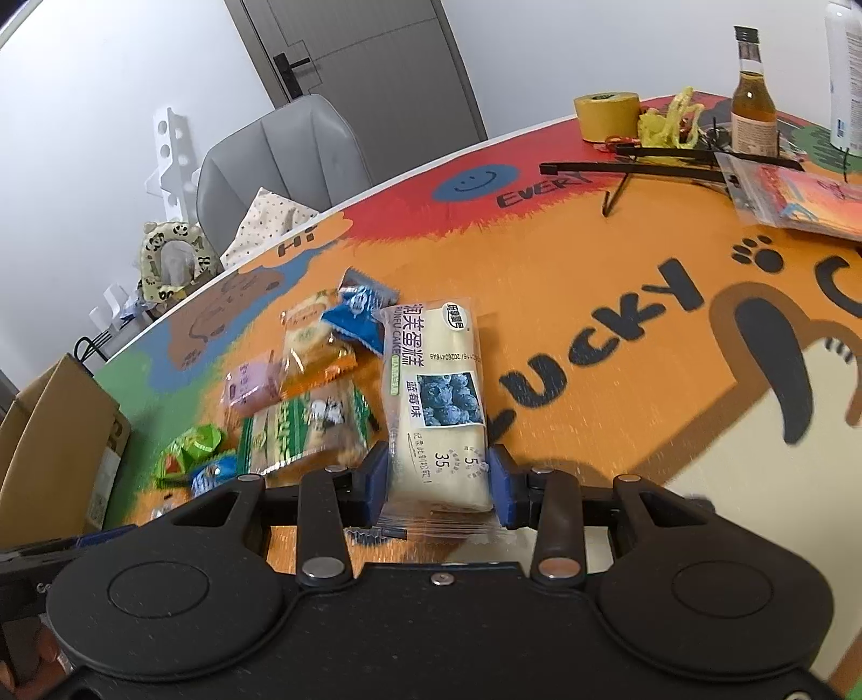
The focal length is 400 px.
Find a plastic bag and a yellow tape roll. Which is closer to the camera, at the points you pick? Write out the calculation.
Plastic bag: pixel (432, 375), depth ~ 15.6 cm
Yellow tape roll: pixel (606, 115), depth ~ 36.3 cm
Compare the depths: 15.6 < 36.3
Closer: plastic bag
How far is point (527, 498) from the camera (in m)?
0.094
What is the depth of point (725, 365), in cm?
16.3
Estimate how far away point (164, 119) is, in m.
1.219
